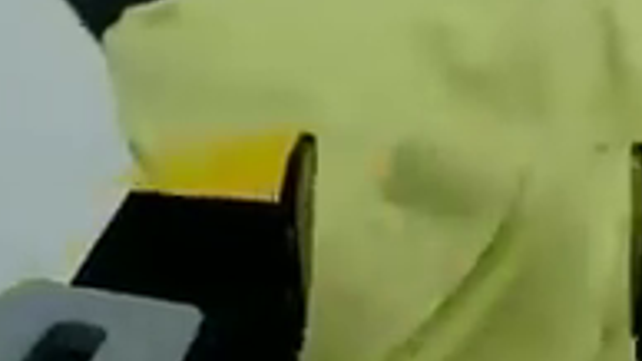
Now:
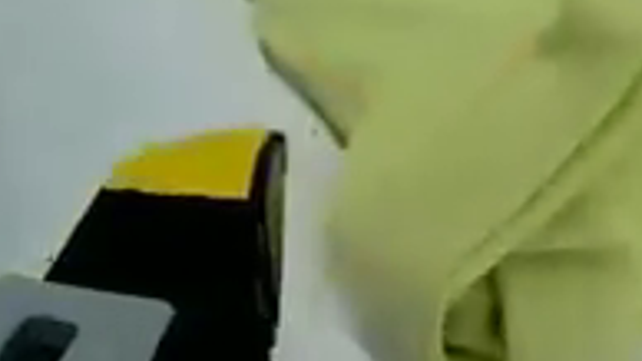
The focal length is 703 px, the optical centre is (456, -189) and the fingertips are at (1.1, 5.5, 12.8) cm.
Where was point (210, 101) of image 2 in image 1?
[78, 186]
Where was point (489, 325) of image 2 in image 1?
out of view
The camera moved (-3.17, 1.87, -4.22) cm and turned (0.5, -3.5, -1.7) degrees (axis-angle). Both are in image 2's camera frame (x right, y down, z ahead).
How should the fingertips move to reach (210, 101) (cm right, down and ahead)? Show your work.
Same point in image 1: (78, 186)
Lens distortion: too large to triangulate
Depth by eye ≈ 25.2 cm
Right of the camera ≈ -9.8 cm
Down from the camera ≈ 11.6 cm
From the fingertips = (right, down, depth) - fingertips = (-9.8, 11.6, 25.2) - (1.1, 5.5, 12.8) = (-10.9, 6.1, 12.4) cm
Would closing now pinch that exact spot? no
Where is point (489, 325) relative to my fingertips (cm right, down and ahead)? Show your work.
Same point in image 1: out of view, so can't triangulate
Depth by eye ≈ 13.7 cm
Right of the camera ≈ 0.8 cm
Down from the camera ≈ 12.5 cm
From the fingertips = (right, down, depth) - fingertips = (0.8, 12.5, 13.7) - (1.1, 5.5, 12.8) = (-0.3, 7.0, 0.9) cm
Would closing now pinch that exact spot? no
